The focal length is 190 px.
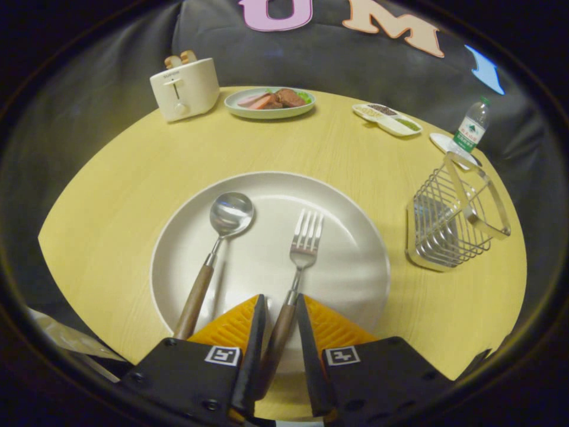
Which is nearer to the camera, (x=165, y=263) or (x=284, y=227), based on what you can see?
(x=165, y=263)

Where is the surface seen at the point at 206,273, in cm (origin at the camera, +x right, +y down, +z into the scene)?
(-6.6, 5.8, 14.8)

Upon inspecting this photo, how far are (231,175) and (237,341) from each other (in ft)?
0.789

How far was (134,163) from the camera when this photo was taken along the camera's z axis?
30.7cm

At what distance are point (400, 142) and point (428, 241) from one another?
11.30 inches

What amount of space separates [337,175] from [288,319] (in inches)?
8.69

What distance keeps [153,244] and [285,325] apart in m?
0.195

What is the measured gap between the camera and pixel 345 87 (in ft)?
1.644

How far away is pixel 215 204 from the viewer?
0.206 m

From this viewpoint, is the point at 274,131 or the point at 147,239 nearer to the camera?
the point at 147,239

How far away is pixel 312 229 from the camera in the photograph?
0.206 metres

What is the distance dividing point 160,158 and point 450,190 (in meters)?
0.543

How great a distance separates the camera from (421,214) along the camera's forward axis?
0.185 metres

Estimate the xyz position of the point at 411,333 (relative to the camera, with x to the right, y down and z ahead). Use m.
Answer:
(0.141, 0.150, 0.139)

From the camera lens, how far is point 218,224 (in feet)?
0.652

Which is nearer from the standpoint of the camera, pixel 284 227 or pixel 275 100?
pixel 284 227

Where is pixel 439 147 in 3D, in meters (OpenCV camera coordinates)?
(0.367, -0.187, 0.324)

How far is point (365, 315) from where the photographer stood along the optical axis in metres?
0.138

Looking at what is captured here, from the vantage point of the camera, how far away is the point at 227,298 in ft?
0.546

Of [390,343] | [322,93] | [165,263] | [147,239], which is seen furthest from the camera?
[322,93]

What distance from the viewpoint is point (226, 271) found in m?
0.182

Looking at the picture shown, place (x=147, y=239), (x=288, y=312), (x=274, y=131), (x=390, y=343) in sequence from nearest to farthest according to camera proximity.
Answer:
(x=390, y=343)
(x=288, y=312)
(x=147, y=239)
(x=274, y=131)

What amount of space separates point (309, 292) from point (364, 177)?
19.7cm
